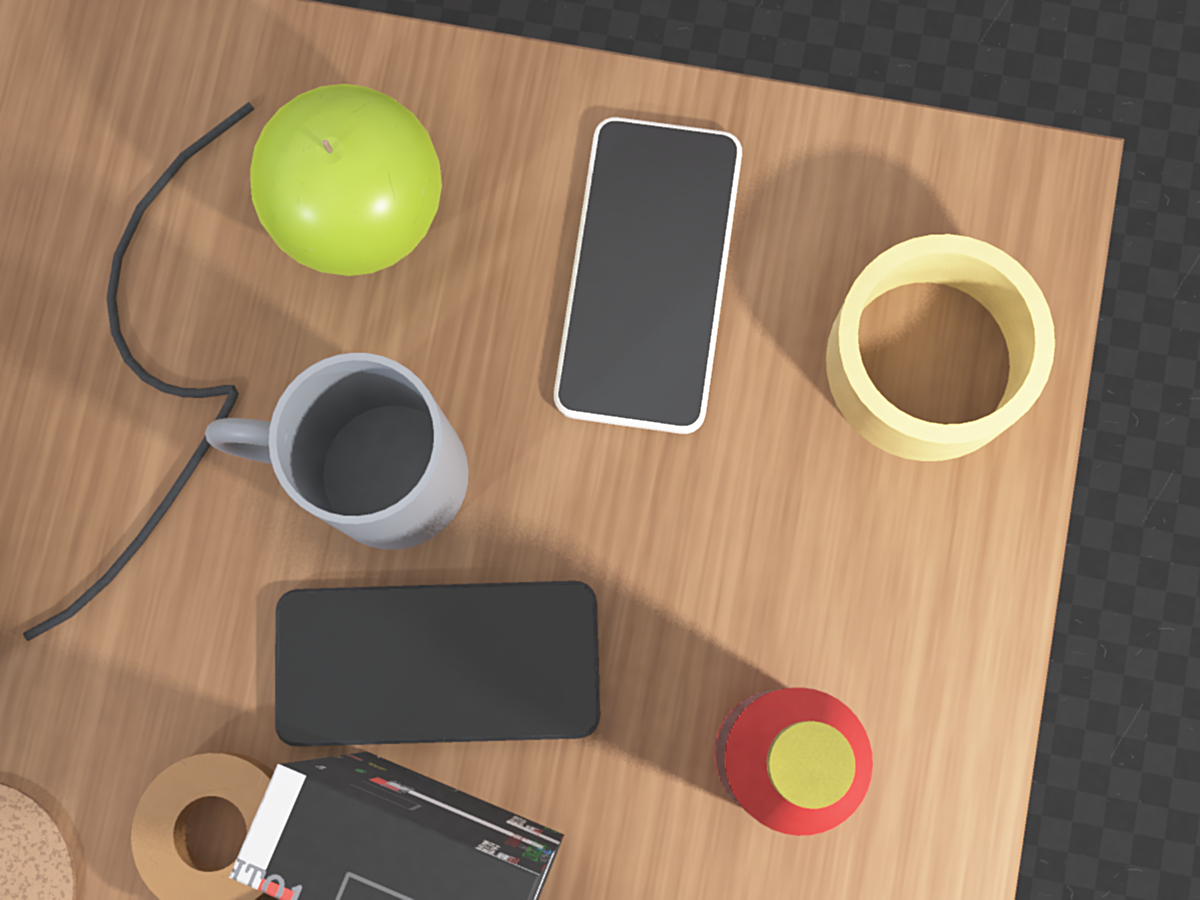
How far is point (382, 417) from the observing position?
0.724m

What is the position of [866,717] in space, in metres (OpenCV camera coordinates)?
(0.118, 0.118, 0.701)

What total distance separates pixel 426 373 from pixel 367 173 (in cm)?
10.4

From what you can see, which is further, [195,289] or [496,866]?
[195,289]

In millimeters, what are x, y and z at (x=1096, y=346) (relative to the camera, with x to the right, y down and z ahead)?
(478, -100, 1523)

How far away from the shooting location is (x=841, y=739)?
0.557 metres

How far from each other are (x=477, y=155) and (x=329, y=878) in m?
0.362

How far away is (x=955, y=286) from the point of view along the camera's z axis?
28.72 inches

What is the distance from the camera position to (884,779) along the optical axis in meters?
0.696

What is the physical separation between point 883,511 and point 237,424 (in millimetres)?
287

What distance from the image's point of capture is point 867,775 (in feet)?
1.947

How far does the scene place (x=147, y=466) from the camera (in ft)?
2.385

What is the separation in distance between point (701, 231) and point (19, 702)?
1.231 feet

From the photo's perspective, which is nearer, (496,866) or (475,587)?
(496,866)

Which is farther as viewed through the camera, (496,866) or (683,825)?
(683,825)

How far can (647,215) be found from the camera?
28.83 inches

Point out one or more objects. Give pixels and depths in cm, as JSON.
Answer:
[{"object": "box", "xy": [387, 837], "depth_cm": 52.3}]

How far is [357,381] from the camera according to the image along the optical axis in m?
0.668
